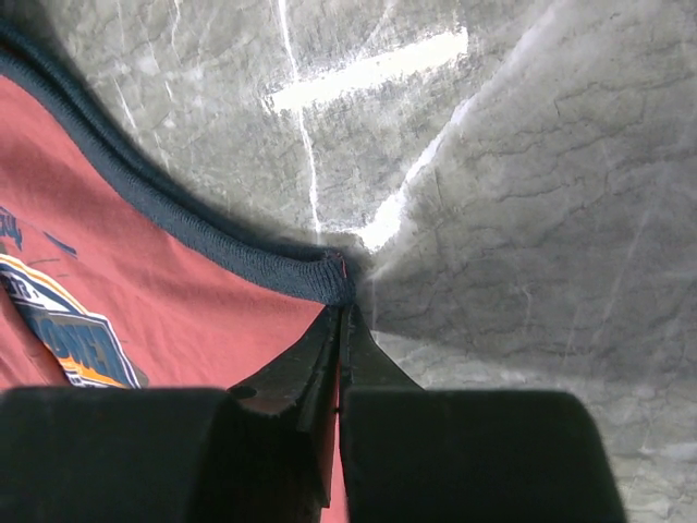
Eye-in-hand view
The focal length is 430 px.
1. How far into the scene is pixel [557, 274], counting from the camera? Use cm.
11.2cm
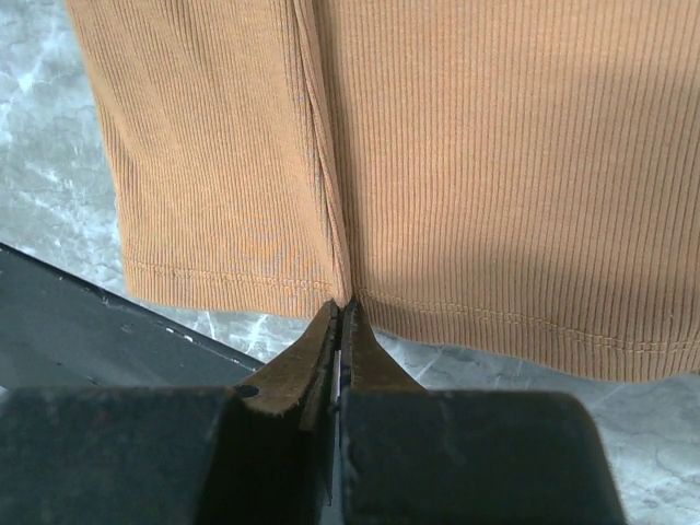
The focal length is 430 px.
2. How far into the scene is pixel [380, 151], counting from the camera? Use cm.
12.3cm
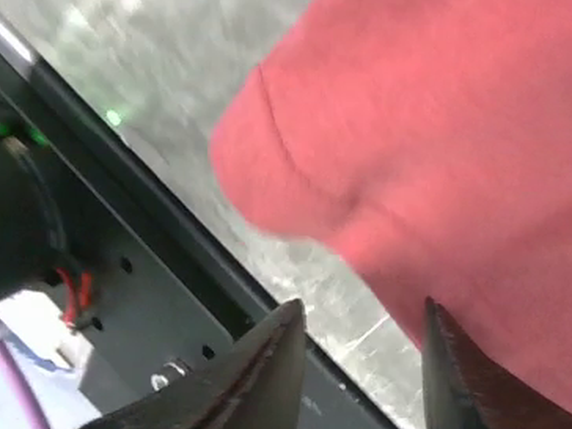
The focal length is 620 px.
3. How far into the scene is pixel [29, 43], counting from the camera? Use cm.
21.8cm
